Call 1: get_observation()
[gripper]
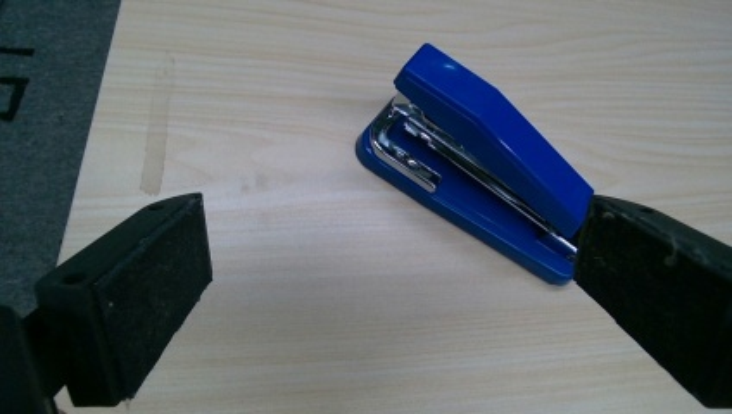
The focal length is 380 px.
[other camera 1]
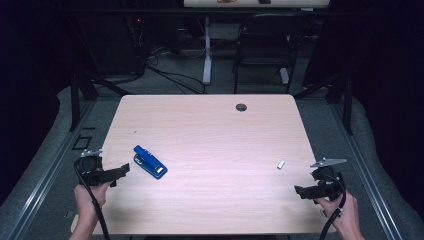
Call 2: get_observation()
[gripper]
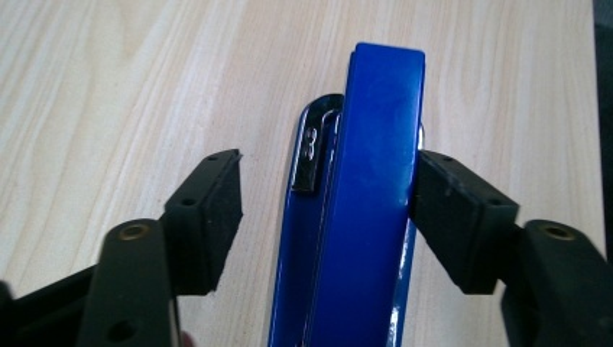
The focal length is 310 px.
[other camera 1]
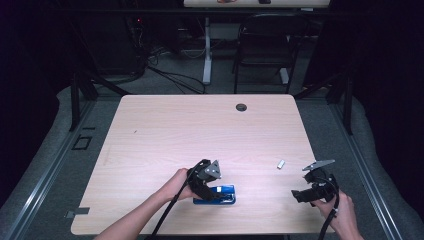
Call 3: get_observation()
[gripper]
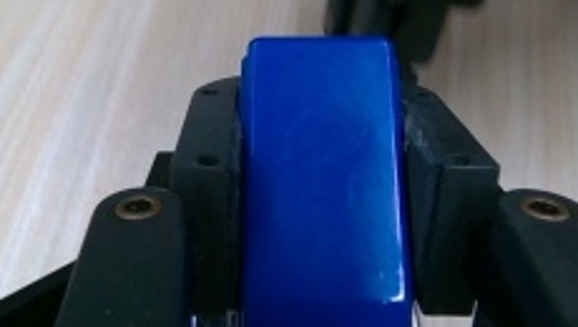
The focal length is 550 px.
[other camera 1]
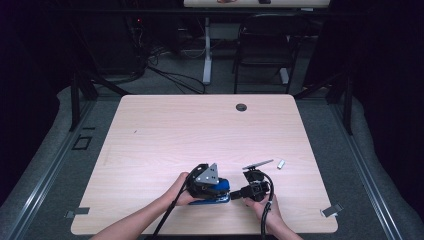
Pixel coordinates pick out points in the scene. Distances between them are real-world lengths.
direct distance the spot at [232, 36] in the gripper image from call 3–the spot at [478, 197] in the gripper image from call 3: 15 cm
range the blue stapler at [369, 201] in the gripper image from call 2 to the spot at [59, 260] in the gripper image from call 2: 14 cm
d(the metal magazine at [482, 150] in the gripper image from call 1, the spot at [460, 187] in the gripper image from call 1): 3 cm
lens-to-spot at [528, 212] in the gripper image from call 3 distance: 6 cm
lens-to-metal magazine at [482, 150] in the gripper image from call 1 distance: 17 cm
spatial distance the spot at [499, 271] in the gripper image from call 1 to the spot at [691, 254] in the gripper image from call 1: 13 cm
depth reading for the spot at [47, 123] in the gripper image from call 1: 80 cm
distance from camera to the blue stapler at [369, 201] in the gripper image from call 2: 8 cm
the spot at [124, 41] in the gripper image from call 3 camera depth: 20 cm
